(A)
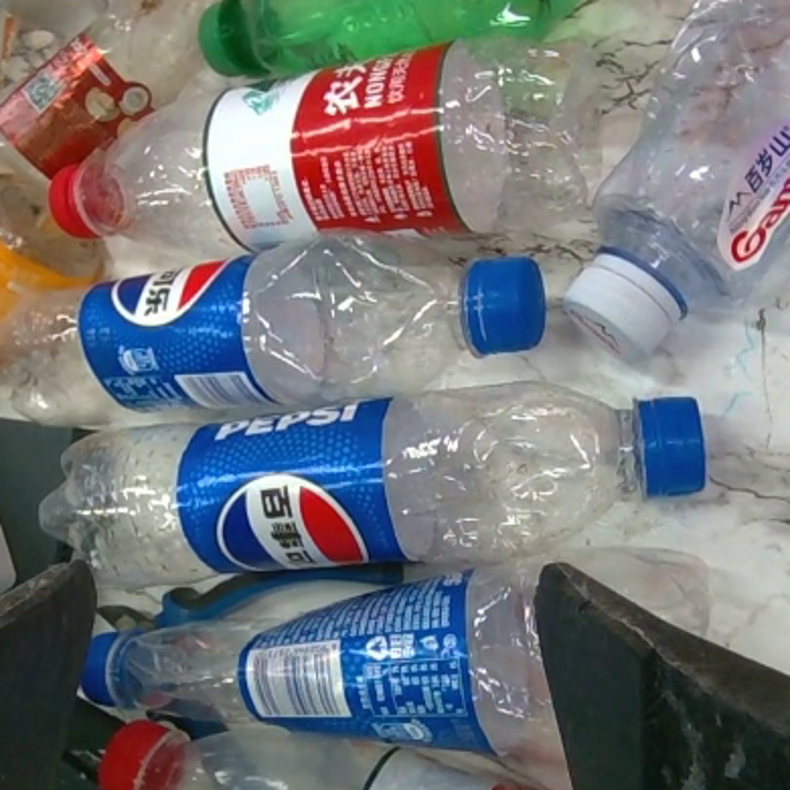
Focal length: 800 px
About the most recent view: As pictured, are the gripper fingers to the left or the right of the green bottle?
right
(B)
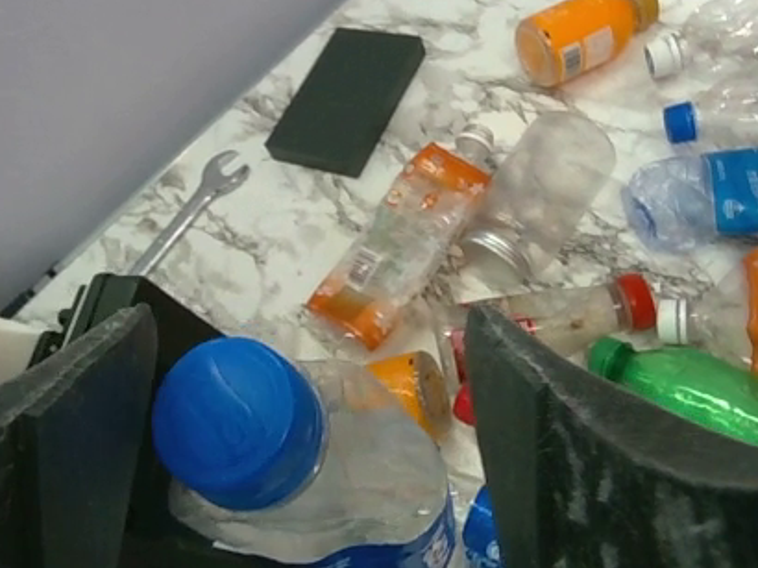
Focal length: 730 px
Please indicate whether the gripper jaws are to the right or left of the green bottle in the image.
left
